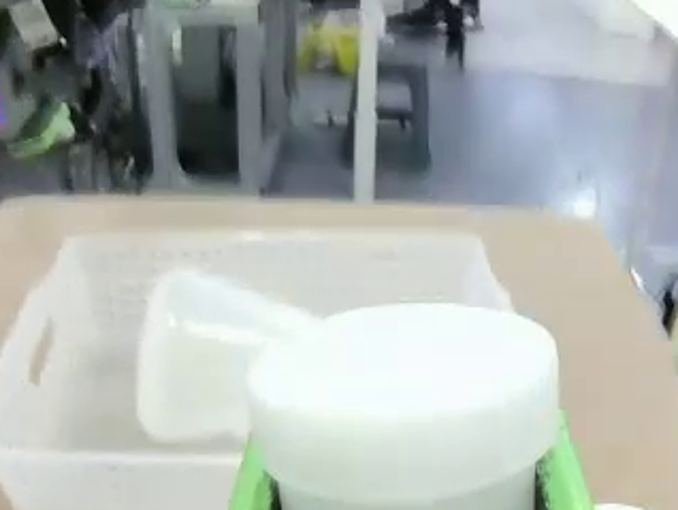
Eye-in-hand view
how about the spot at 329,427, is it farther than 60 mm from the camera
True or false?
true

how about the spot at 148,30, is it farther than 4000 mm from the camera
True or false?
false

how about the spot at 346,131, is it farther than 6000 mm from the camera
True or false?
false

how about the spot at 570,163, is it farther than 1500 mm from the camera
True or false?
true

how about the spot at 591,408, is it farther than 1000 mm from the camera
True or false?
false

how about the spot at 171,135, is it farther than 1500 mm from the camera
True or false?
true

